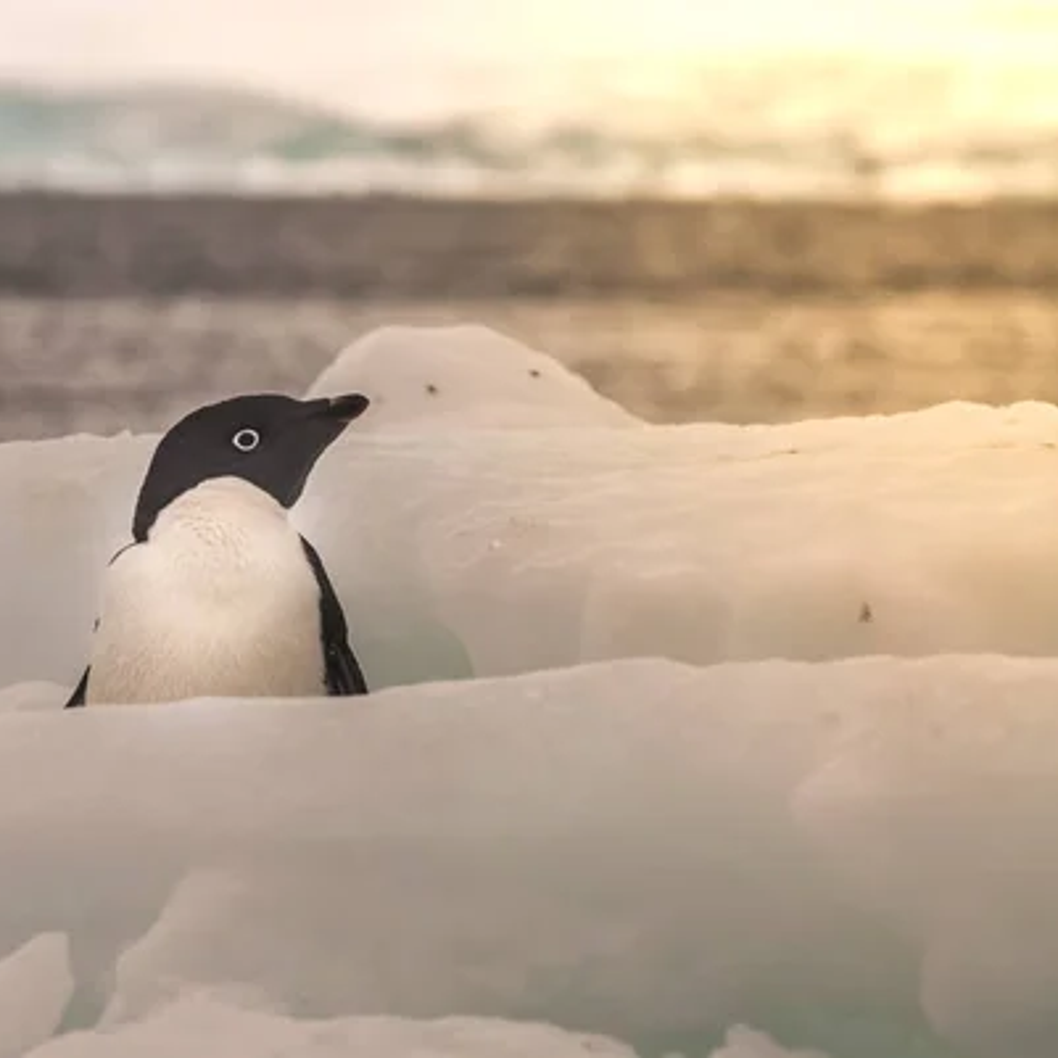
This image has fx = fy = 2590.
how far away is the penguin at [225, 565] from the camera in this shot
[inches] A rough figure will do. 82
